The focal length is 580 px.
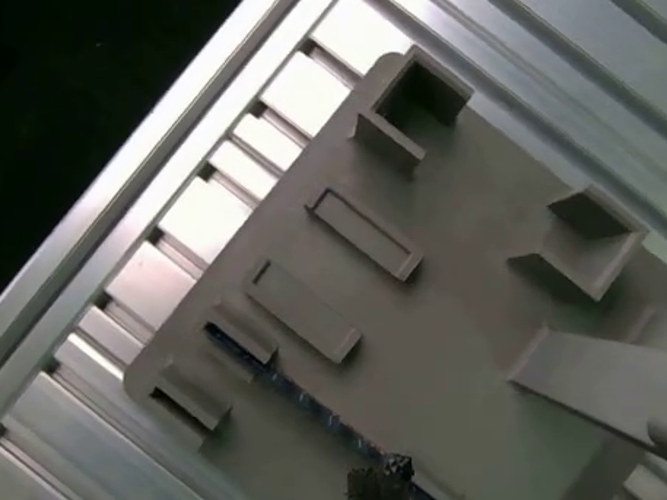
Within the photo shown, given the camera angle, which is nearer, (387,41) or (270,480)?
(270,480)

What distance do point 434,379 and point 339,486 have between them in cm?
6.6

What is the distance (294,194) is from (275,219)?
15 millimetres

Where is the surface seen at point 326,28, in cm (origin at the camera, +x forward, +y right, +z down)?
(28.7, -0.4, -10.9)

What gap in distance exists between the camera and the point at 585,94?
0.942ft

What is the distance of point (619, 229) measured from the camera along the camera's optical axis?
24.2cm

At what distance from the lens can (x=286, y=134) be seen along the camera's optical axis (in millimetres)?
284

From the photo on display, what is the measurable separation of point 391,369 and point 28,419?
174 mm

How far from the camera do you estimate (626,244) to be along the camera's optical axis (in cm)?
23.8

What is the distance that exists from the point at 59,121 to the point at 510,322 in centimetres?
103.4

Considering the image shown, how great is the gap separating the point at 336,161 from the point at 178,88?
0.085 metres

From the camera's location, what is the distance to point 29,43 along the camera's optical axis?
1.087m

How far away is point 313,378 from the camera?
0.269 meters

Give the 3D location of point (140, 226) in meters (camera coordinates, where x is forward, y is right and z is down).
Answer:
(0.279, -0.093, -0.011)

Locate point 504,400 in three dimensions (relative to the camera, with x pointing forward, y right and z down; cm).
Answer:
(27.0, 8.0, 7.1)

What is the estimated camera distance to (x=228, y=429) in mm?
268

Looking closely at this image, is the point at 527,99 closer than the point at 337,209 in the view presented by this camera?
No

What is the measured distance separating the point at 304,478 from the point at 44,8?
1.132 meters

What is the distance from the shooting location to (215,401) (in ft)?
0.866

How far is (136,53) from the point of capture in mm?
1084
